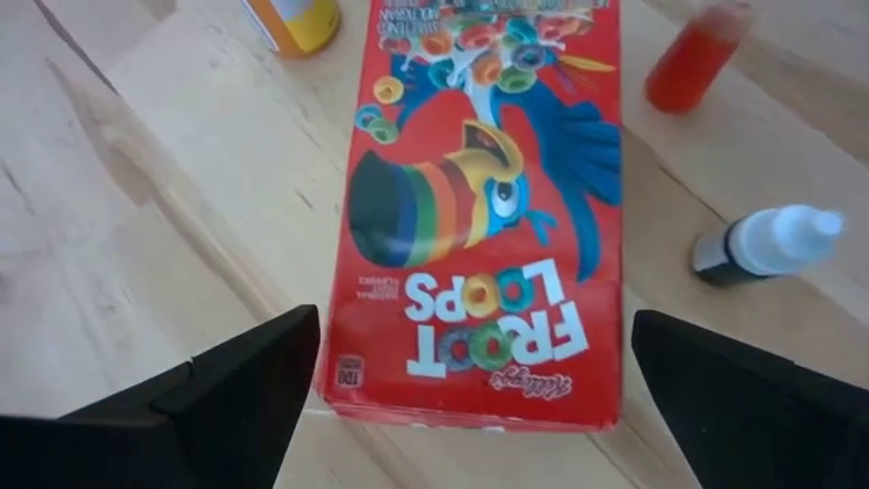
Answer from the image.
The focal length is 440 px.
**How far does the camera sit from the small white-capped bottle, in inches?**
about 4.2 in

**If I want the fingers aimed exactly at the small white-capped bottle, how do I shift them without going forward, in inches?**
2.9 in right and 0.8 in up

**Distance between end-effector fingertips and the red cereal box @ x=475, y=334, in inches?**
about 0.1 in

